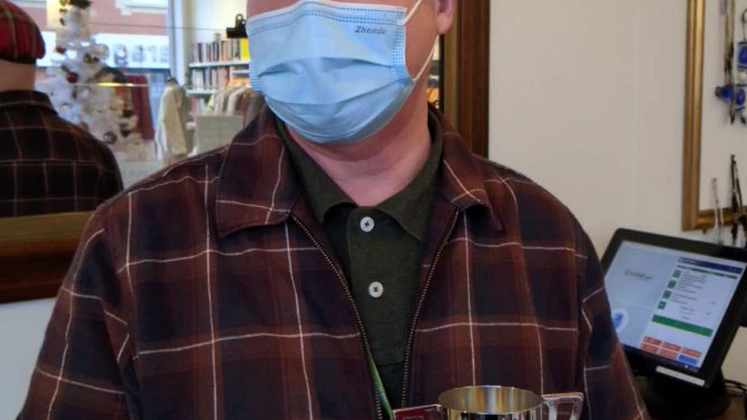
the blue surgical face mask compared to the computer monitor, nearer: the blue surgical face mask
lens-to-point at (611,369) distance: 1.21 meters
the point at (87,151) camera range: 1.58 meters
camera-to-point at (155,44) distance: 1.60 meters
